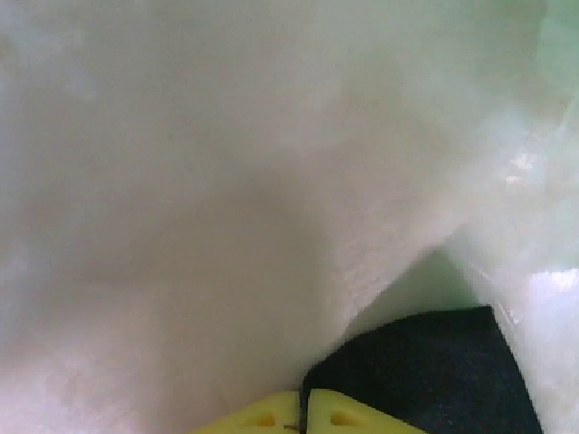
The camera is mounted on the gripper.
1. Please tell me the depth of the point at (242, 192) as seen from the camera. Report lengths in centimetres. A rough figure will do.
Depth: 8 cm.
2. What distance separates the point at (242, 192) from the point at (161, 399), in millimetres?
Estimated: 38 mm.
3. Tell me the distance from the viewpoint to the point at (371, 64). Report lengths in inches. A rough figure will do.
About 3 in.
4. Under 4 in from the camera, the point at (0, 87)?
Yes.
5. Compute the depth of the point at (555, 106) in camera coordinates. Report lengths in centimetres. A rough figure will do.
It's roughly 9 cm from the lens.
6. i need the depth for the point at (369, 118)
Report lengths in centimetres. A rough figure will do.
Roughly 8 cm.
